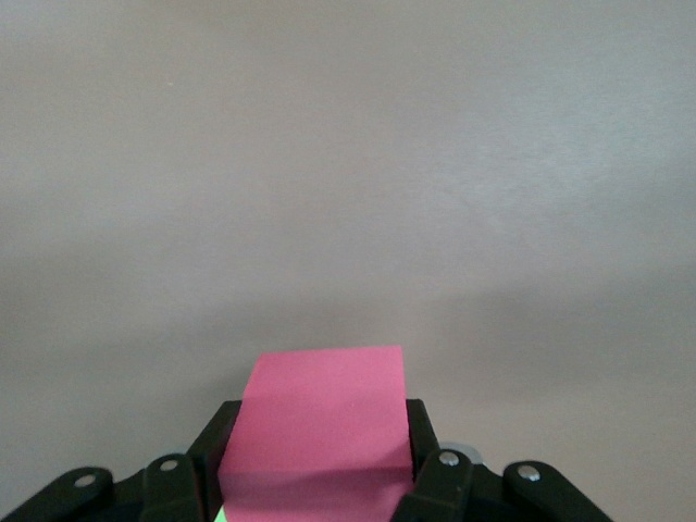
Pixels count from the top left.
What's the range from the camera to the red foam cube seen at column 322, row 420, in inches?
Approximately 5 in.
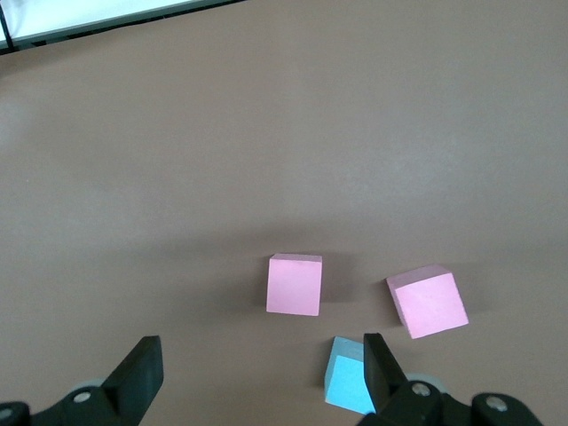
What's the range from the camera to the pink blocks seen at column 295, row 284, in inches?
Approximately 15 in.
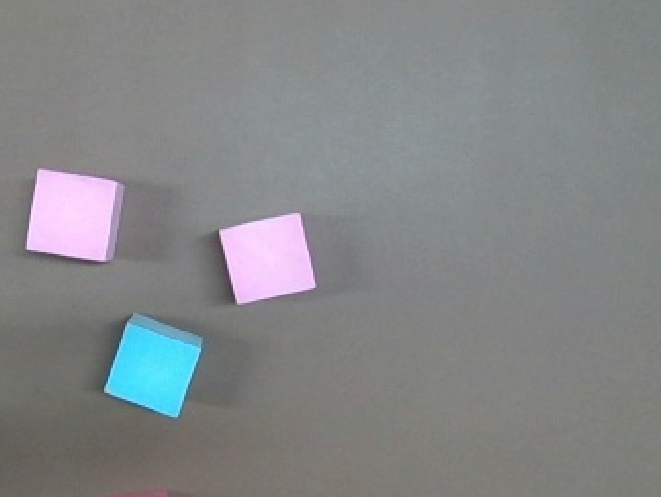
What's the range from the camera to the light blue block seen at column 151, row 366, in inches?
Approximately 22 in.
